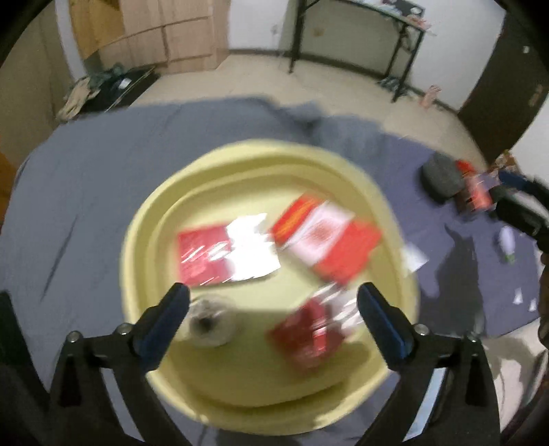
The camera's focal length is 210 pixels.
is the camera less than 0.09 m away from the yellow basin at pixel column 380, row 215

No.

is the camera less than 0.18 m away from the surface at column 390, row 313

Yes.

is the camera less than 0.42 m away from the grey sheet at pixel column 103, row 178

Yes.

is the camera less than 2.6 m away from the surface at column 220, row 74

Yes.

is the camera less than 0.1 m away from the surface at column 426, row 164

No.

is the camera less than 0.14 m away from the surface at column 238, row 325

No.

